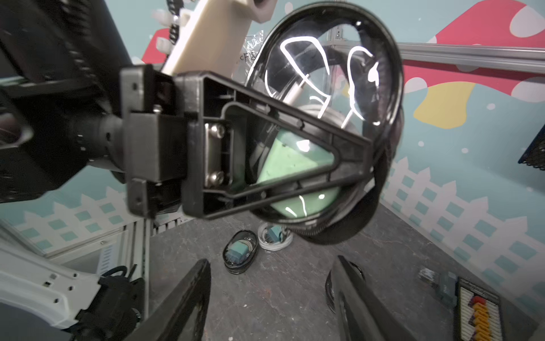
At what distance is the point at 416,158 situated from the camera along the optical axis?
540mm

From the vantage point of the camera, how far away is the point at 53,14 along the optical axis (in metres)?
0.095

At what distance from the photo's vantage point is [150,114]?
0.250 ft

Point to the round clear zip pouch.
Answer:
[339,74]

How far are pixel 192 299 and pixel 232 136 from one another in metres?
0.069

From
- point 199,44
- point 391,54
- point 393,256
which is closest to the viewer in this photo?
point 391,54

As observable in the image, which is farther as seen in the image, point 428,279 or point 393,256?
point 393,256

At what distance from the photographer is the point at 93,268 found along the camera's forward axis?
52.1cm

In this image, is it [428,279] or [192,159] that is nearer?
[192,159]

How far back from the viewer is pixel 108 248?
1.839ft

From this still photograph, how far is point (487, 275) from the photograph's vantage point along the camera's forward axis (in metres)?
0.462

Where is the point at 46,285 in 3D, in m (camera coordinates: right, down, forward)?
(-0.324, 0.164, 0.278)

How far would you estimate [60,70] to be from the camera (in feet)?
0.348

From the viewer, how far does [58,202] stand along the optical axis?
0.511 meters

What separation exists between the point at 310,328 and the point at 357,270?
16.7cm

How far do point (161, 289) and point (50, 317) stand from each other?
0.716 feet

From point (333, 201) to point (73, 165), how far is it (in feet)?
0.612

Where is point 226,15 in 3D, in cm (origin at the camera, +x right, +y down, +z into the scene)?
(-2.3, -7.8, 10.6)
